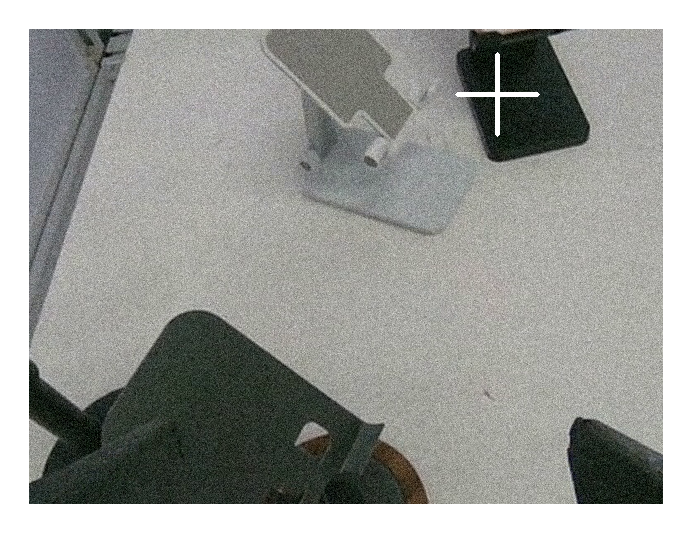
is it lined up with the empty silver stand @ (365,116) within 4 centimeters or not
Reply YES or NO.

NO

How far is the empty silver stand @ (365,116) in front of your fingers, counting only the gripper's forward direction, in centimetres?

The empty silver stand @ (365,116) is 26.7 centimeters ahead.

